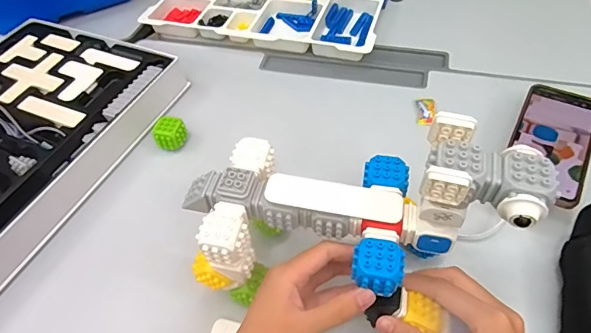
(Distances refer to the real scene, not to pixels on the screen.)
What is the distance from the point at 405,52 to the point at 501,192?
430 mm

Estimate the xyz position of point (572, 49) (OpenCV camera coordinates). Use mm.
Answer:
(405, -172, 646)

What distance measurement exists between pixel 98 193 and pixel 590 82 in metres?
0.650

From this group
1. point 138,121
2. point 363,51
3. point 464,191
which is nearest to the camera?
point 464,191

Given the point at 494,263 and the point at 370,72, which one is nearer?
the point at 494,263

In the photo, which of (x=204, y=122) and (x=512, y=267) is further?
(x=204, y=122)

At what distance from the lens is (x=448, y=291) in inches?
13.43

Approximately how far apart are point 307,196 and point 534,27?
0.556m

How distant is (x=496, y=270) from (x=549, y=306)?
53 mm

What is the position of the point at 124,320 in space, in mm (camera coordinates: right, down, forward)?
(-164, 147, 424)

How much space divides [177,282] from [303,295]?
0.142 metres

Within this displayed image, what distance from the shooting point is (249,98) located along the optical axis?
623 mm

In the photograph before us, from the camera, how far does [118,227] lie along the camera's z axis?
1.568 feet

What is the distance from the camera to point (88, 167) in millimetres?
504

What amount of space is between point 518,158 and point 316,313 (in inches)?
6.90

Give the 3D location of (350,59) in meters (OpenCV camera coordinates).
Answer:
(0.082, -0.160, 0.654)

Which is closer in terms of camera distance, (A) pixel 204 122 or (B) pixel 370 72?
(A) pixel 204 122

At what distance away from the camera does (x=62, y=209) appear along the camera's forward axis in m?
0.488

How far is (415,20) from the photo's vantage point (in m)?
0.726

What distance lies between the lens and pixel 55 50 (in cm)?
63.0

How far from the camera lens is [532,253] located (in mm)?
448

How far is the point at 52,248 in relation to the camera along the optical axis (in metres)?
0.482

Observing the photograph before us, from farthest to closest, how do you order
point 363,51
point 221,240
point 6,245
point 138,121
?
1. point 363,51
2. point 138,121
3. point 6,245
4. point 221,240
